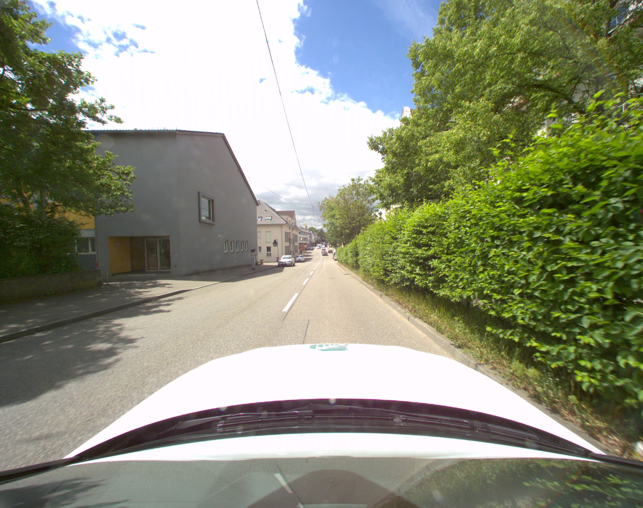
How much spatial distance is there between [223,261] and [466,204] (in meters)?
23.4

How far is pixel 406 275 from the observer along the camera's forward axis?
5.99m

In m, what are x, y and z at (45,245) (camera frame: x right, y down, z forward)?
(-10.26, -0.27, 8.78)

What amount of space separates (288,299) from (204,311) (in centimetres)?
257

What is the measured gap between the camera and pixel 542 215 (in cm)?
232

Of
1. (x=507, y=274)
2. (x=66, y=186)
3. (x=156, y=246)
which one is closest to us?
(x=507, y=274)

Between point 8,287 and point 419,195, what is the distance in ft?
47.8

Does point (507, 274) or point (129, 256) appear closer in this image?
point (507, 274)

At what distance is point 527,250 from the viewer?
7.77 feet

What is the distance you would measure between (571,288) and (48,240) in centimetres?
1407

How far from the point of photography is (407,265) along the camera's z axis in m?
5.89

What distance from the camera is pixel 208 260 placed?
20.7 m

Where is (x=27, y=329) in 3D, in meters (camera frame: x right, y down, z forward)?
(-6.24, 1.59, 5.02)

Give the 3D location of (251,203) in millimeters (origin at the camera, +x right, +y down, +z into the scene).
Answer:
(-10183, -6636, 32792)

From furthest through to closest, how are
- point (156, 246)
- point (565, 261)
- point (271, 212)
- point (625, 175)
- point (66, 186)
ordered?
point (271, 212)
point (156, 246)
point (66, 186)
point (565, 261)
point (625, 175)

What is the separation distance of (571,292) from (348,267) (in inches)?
789

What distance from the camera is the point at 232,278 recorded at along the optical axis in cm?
1609

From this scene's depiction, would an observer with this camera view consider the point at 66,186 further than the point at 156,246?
No

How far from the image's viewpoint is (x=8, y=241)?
8037 mm

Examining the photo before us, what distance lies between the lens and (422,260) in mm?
5342

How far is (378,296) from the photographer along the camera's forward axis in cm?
868

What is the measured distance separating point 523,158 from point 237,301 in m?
7.76

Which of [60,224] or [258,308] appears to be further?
[60,224]
